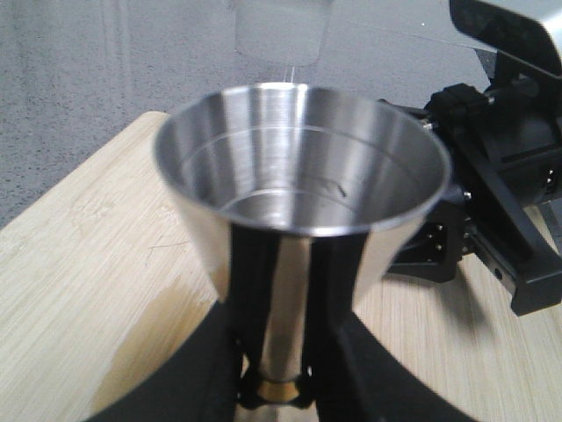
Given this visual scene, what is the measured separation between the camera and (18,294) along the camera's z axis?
0.567 ft

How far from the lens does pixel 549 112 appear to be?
204 millimetres

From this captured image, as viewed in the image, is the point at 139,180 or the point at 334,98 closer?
the point at 334,98

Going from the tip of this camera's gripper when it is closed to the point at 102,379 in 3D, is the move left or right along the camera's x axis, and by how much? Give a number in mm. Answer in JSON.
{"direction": "left", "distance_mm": 61}

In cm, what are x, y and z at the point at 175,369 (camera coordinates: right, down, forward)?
(-1.8, 3.0, 7.5)

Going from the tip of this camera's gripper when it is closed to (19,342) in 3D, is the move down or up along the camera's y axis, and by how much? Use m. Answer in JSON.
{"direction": "down", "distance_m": 0.021}

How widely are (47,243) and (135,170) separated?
0.230 feet

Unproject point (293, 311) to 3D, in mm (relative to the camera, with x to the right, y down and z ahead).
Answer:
(2, 18, 64)

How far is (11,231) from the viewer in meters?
0.199

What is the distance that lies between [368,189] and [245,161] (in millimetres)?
25

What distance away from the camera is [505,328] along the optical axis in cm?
19.8

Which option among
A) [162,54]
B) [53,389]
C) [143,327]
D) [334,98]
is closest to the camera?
[334,98]

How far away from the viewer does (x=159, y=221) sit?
0.220m

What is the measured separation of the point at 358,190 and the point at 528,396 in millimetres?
143

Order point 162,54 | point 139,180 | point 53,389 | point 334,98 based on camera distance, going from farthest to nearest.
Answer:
1. point 162,54
2. point 139,180
3. point 53,389
4. point 334,98

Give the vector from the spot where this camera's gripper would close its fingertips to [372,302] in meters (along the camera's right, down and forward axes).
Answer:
(0.042, 0.017, 0.082)

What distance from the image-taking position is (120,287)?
183 mm

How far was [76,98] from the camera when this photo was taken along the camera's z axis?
0.352m

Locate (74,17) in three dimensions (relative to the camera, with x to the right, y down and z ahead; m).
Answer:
(-0.242, -0.205, 0.510)

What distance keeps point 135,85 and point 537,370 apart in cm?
35.7

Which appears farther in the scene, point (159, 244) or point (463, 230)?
point (159, 244)

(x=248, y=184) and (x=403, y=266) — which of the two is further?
(x=403, y=266)

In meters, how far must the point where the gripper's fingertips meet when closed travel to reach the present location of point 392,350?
0.084

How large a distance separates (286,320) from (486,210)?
14.5cm

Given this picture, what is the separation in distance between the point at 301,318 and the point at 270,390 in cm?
3.4

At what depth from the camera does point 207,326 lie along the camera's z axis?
3.55 inches

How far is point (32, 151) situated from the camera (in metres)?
0.284
